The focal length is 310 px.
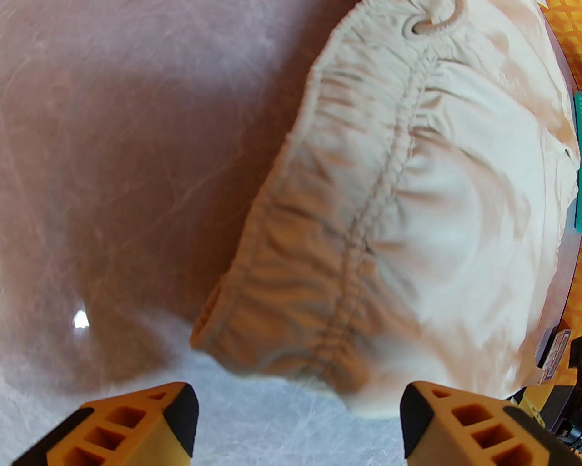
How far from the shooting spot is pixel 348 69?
0.313 feet

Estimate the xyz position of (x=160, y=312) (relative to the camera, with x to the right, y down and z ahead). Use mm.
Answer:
(-45, 24, 96)

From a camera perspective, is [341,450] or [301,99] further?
[341,450]

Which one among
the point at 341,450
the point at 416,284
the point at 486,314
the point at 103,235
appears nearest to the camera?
the point at 103,235

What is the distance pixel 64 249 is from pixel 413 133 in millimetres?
140

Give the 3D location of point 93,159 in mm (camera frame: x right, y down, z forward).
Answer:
(-61, -26, 76)

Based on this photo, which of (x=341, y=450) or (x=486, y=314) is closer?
(x=341, y=450)

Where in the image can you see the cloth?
(292, 354)

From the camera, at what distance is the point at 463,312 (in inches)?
6.73

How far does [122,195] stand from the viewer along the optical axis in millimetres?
83

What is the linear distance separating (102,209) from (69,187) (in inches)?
0.56

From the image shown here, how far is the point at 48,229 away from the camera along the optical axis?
0.239ft

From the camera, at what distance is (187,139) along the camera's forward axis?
88mm

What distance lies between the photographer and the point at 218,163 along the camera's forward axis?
0.310 ft

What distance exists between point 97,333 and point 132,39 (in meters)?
0.100

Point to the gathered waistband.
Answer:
(318, 255)

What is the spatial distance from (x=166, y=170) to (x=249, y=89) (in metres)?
0.039

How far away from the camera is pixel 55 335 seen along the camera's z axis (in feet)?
0.258

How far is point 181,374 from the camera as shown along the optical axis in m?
0.104
